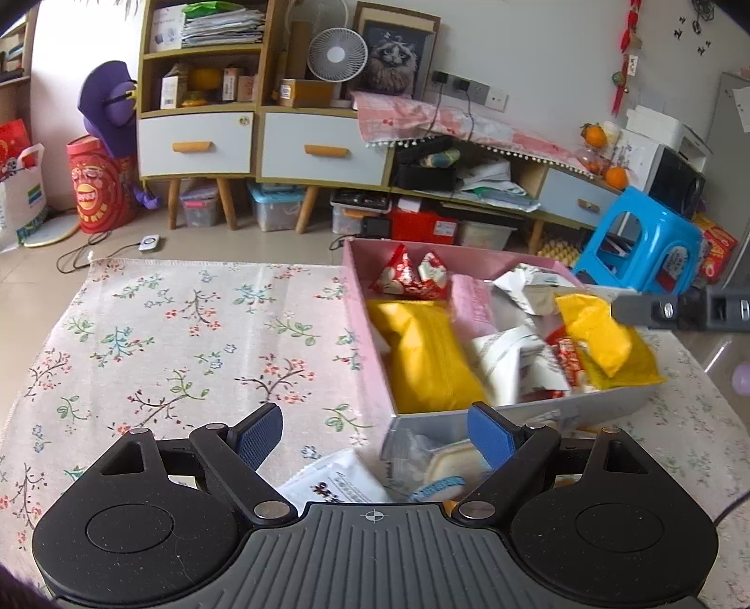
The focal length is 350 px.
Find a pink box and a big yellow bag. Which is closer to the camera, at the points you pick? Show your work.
Pink box: pixel (365, 256), depth ≈ 32.5 cm
Big yellow bag: pixel (431, 377), depth ≈ 20.4 cm
Depths: 20.4 < 32.5
Closer to the camera: big yellow bag
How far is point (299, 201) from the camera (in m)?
1.038
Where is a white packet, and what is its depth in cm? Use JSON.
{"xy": [337, 479], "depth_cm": 16.7}
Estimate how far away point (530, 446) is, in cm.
8.2
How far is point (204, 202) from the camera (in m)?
0.978
